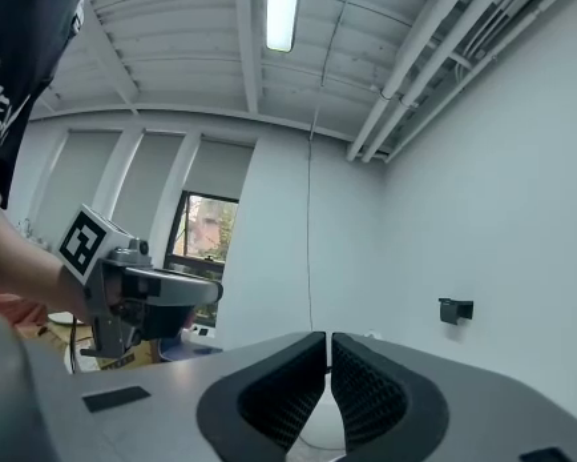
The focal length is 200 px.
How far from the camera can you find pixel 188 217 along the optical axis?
2.405m

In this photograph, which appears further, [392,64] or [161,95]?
[161,95]

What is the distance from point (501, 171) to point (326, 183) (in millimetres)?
1670

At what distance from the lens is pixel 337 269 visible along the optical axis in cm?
198.6

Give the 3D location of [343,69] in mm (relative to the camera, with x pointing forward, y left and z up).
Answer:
(1520, -443, 1486)

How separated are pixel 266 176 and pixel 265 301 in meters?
1.302

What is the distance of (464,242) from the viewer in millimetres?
905

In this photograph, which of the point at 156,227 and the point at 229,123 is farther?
the point at 229,123

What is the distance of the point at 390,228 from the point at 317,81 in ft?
5.478

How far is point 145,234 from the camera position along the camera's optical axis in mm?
2137

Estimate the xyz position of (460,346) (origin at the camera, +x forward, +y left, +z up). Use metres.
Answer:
(0.756, -0.912, -0.648)

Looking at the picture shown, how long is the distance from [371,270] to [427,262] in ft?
2.579

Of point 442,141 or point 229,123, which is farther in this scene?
point 229,123

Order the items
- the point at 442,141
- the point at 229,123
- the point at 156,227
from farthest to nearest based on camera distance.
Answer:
1. the point at 229,123
2. the point at 156,227
3. the point at 442,141

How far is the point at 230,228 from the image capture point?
2375 millimetres

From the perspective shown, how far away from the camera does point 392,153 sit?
1944 millimetres

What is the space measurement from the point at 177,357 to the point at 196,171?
2005 mm

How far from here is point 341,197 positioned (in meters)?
2.151

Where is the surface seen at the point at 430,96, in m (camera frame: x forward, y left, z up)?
(1.414, -1.288, 1.316)

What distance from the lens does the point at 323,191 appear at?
7.104 feet

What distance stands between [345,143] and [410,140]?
0.853 meters

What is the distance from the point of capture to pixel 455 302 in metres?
0.793

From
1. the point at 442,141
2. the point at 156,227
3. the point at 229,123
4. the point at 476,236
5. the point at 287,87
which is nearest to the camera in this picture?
the point at 476,236
